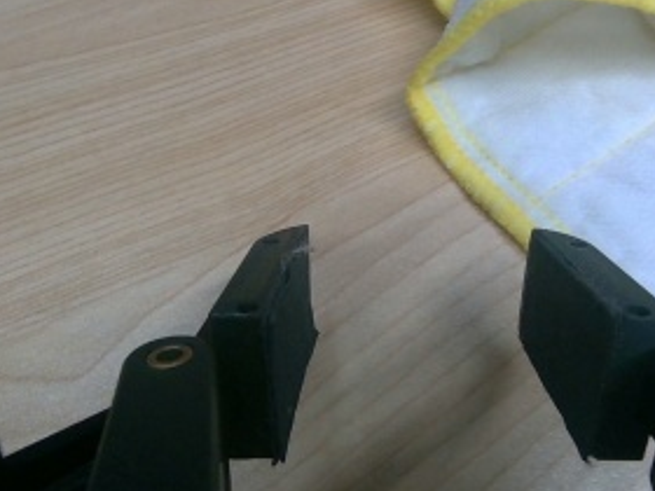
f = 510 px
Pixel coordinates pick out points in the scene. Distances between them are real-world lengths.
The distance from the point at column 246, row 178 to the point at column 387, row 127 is 41 mm.
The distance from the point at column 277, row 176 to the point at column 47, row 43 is 90 mm.
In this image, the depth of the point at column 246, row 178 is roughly 136 mm.
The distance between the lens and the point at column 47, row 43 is 165 mm.
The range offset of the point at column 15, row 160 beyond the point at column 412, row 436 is 40 mm.
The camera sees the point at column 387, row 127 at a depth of 143 mm.
